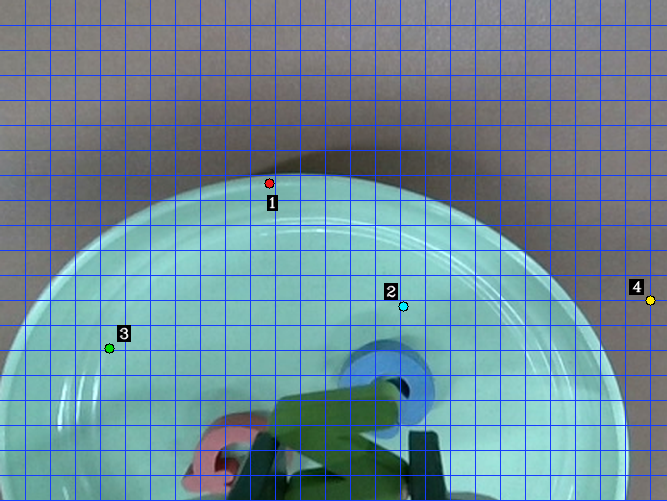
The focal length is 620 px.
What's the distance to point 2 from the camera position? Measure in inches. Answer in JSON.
{"answer_in": 8}
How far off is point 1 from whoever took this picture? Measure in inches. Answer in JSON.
{"answer_in": 7}
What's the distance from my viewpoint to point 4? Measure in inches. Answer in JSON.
{"answer_in": 8}
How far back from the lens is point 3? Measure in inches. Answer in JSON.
{"answer_in": 8}
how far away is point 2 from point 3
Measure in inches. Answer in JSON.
{"answer_in": 4}
